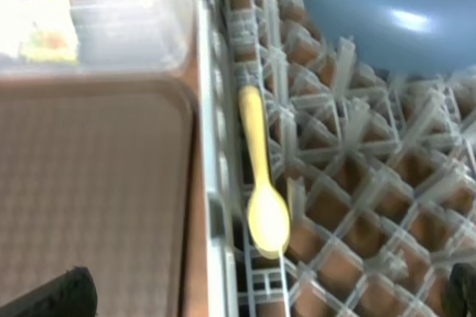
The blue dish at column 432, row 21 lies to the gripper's right.
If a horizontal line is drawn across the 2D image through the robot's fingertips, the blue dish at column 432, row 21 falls above it.
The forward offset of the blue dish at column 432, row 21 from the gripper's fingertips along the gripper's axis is 21.2 cm.
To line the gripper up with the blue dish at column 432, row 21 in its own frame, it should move 12.3 cm to the right and 6.0 cm up.
